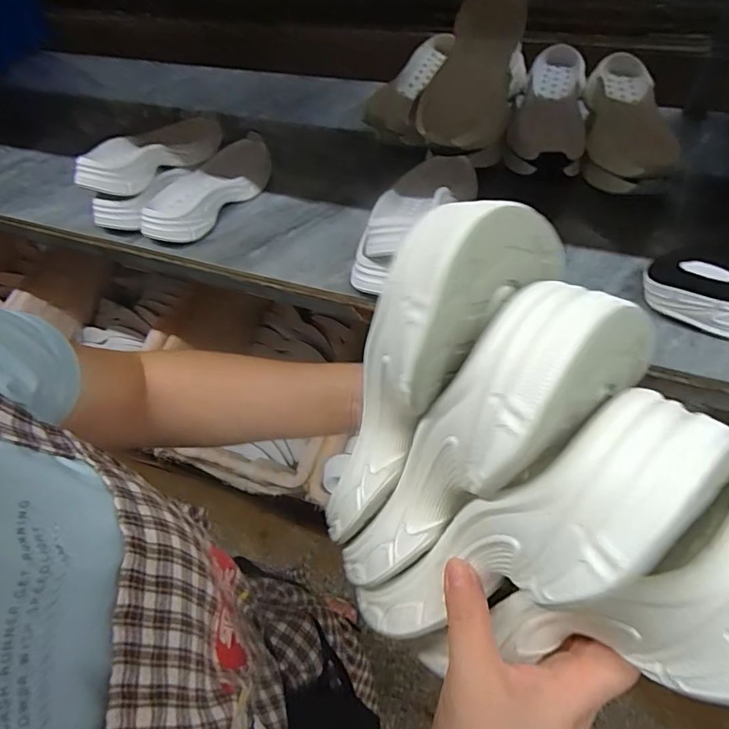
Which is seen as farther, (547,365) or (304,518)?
(304,518)

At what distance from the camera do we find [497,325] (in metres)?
0.205

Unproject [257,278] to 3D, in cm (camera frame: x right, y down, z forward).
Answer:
(-14.6, -11.6, 66.6)

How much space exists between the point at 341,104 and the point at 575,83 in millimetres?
449

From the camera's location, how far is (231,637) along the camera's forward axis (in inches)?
11.66

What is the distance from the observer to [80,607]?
21.1 cm

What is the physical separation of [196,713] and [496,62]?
0.792 m

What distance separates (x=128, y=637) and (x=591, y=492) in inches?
7.74

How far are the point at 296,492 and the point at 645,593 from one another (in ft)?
2.673

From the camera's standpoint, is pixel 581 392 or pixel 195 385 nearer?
pixel 581 392

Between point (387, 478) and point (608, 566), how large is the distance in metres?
0.134

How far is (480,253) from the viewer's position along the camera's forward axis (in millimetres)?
198

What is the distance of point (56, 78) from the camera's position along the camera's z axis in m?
1.211

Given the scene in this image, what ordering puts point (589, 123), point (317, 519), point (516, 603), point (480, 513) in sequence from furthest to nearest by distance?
1. point (317, 519)
2. point (589, 123)
3. point (516, 603)
4. point (480, 513)

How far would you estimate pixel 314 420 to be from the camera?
399 millimetres

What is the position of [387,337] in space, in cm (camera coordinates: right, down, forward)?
(1.1, -1.3, 23.6)

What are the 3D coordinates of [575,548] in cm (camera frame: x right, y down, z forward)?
(7.6, 6.6, 17.8)

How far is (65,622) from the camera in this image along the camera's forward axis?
206 millimetres

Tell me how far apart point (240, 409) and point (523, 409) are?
27.2cm

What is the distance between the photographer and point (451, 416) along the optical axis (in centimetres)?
22.2

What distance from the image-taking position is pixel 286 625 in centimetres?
45.9

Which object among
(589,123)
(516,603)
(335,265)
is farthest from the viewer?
(589,123)
